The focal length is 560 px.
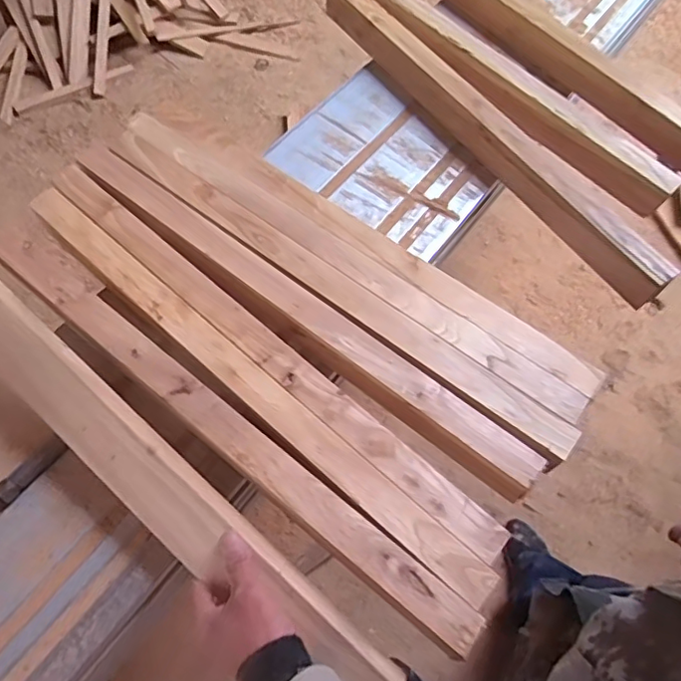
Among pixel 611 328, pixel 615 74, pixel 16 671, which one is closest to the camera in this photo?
pixel 16 671

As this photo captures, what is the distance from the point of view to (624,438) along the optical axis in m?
1.539

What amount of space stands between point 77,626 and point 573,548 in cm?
125.9

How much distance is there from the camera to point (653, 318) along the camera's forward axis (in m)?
1.747

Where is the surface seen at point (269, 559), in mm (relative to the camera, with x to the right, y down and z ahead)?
(-67, 206, 529)

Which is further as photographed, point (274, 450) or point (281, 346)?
point (281, 346)

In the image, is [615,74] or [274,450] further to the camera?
[615,74]

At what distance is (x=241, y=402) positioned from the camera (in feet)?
1.947

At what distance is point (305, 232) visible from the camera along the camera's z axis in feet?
2.314

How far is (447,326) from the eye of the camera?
0.645 m

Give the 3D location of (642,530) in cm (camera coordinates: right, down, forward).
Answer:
(76.6, 48.1, 142.1)

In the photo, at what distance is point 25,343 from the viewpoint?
1.968ft

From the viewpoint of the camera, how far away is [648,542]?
1405 mm

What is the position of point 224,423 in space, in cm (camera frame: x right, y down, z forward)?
(-12.0, 8.6, 58.2)

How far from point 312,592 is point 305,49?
7.492 ft

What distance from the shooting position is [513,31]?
37.63 inches

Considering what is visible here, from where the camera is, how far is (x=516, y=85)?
85.5cm

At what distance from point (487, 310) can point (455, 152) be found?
1.095 ft

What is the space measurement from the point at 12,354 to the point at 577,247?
0.710m

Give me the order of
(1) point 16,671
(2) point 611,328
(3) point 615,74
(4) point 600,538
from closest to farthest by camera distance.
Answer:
(1) point 16,671
(3) point 615,74
(4) point 600,538
(2) point 611,328

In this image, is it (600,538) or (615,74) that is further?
(600,538)

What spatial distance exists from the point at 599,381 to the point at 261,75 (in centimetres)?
205.4

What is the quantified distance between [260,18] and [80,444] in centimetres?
236.5
